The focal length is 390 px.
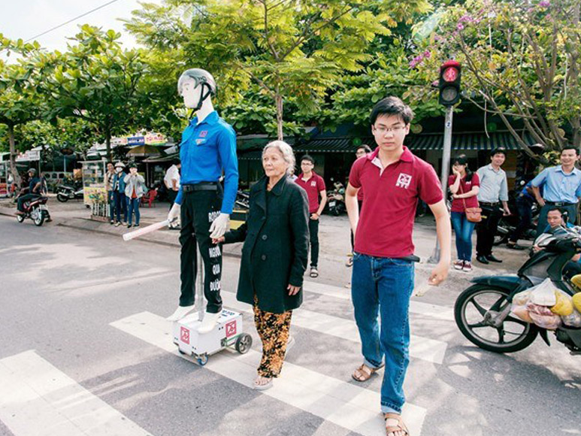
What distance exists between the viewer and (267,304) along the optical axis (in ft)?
9.04

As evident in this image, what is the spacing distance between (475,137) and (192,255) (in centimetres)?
1167

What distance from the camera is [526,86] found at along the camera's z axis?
6644mm

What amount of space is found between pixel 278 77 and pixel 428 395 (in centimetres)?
553

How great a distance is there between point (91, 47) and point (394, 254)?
10619mm

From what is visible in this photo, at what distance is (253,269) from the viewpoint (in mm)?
2800

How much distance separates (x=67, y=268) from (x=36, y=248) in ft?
8.16

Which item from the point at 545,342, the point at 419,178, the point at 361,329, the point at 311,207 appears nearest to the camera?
the point at 419,178

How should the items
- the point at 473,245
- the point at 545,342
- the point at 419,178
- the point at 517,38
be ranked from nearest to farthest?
the point at 419,178
the point at 545,342
the point at 473,245
the point at 517,38

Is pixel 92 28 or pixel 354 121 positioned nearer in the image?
pixel 92 28

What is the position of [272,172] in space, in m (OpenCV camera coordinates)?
(-0.13, -0.32, 2.74)

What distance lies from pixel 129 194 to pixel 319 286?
24.0 ft

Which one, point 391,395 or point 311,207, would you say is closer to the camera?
point 391,395

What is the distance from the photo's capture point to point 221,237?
10.0 feet

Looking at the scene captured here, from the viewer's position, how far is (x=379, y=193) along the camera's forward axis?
2444mm

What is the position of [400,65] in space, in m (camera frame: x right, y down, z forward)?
(3.56, -4.96, 12.59)

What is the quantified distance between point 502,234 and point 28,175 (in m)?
15.5

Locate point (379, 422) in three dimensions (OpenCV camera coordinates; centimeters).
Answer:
(57, 129, 246)

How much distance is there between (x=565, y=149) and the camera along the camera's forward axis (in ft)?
17.9

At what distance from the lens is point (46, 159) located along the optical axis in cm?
2607

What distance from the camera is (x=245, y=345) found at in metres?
3.42

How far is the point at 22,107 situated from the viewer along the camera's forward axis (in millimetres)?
12397

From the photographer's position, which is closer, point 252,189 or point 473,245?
point 252,189
